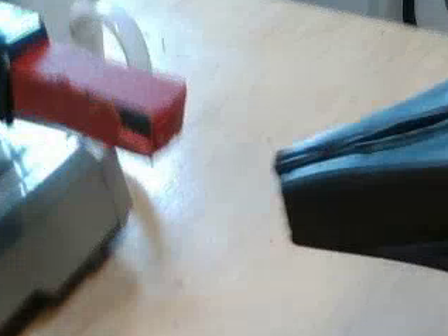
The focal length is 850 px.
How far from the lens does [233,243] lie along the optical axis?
42.7cm

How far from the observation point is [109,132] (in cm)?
23.1

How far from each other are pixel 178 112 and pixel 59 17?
0.230 meters

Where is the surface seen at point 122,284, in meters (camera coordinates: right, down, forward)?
(-0.048, 0.055, 0.399)

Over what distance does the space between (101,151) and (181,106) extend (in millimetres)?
159

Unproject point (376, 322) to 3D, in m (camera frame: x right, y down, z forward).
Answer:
(0.069, 0.070, 0.383)

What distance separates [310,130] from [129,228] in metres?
0.140

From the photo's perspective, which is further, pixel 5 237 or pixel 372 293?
pixel 372 293

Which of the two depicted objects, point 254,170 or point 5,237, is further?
point 254,170

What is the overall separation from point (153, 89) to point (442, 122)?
0.076m

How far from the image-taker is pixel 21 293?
1.139ft

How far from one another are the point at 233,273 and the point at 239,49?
0.236 meters

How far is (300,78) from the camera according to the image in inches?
22.48

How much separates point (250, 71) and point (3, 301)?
286 mm

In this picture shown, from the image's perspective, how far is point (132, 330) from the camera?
37.3 centimetres

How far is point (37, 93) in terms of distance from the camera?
23.7 cm

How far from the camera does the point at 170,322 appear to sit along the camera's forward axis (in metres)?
0.378

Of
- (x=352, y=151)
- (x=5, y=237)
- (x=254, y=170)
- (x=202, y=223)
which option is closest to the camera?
(x=352, y=151)

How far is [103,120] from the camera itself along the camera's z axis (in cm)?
23.1

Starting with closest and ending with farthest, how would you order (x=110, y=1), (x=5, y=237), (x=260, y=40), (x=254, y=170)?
(x=5, y=237), (x=254, y=170), (x=260, y=40), (x=110, y=1)

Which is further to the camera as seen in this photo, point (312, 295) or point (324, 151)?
point (312, 295)

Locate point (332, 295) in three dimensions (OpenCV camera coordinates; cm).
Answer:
(5.1, 5.9, 39.7)

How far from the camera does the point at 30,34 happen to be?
0.811ft
